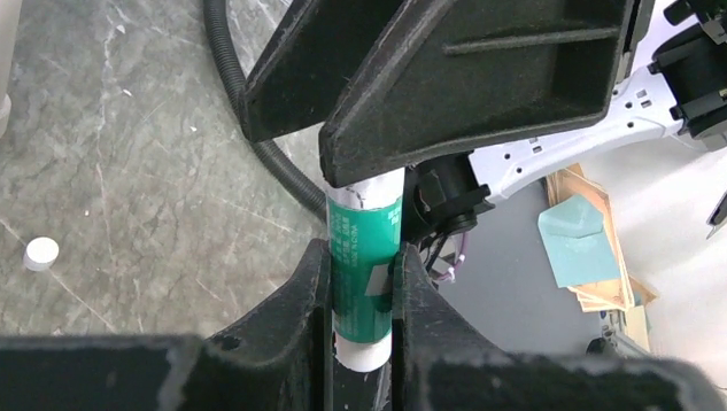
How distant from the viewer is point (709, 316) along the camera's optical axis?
165.2cm

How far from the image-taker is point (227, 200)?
501mm

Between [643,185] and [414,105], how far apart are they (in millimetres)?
1238

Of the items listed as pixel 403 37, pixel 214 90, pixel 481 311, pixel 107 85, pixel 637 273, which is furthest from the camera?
pixel 637 273

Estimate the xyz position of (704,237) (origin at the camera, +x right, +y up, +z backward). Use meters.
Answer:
(0.947, -0.088, -1.314)

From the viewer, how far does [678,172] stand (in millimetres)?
1108

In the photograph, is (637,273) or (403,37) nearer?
(403,37)

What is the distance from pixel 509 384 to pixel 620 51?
0.12m

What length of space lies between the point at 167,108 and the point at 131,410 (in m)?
0.51

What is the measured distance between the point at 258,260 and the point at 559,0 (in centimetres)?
42.0

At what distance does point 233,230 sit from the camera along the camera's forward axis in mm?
492

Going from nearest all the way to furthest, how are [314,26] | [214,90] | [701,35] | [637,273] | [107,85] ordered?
[314,26] < [701,35] < [107,85] < [214,90] < [637,273]

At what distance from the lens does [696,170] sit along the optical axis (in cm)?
109.6

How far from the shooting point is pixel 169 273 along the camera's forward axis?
0.44 m

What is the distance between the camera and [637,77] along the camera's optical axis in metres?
0.43

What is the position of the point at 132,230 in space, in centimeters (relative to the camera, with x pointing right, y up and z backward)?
(-19.7, -2.1, -43.5)

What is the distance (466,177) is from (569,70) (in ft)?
1.25

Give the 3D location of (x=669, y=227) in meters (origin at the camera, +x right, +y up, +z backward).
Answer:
(0.828, -0.061, -1.289)

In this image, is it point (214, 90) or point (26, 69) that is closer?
point (26, 69)

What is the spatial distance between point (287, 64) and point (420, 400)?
10.2cm

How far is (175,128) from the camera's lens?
49.7 cm

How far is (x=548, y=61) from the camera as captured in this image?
4.90 inches

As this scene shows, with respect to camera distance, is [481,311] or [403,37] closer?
[403,37]
